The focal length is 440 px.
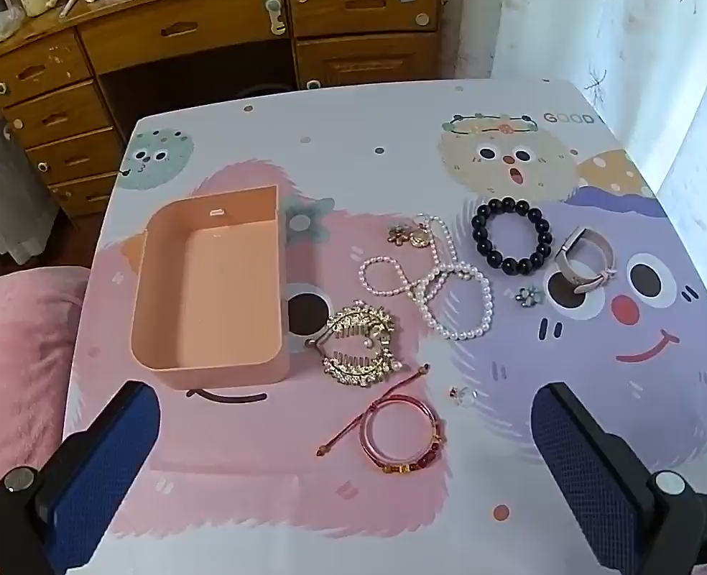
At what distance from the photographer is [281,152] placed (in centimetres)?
49.8

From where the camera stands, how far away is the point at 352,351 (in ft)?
1.197

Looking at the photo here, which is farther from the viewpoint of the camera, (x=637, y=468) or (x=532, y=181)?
(x=532, y=181)

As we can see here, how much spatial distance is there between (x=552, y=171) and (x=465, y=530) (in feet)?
1.298

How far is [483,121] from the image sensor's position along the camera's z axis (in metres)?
0.522

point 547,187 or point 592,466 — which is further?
point 547,187

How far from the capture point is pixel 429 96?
1.808 ft

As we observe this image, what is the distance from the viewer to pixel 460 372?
0.351 metres

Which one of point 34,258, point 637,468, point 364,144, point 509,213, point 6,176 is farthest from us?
point 34,258

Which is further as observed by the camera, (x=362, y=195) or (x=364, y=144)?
(x=364, y=144)

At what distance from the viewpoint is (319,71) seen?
37.32 inches

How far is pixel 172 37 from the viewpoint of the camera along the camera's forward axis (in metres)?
0.810

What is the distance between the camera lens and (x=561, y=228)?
42.6cm

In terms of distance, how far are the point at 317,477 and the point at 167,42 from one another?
3.084 feet

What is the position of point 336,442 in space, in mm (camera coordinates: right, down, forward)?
(-12, 119, 325)

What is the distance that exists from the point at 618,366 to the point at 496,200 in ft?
0.672

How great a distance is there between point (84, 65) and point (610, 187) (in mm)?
1093

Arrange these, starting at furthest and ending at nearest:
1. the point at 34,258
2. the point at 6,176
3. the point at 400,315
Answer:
the point at 34,258, the point at 6,176, the point at 400,315

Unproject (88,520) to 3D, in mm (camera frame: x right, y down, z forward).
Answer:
(-53, 49, 70)

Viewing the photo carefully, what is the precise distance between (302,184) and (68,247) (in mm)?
1188

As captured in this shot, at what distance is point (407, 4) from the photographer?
0.819m

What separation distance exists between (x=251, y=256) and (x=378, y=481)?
0.237 meters

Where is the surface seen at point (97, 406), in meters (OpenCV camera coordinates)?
(-0.227, 0.110, 0.339)
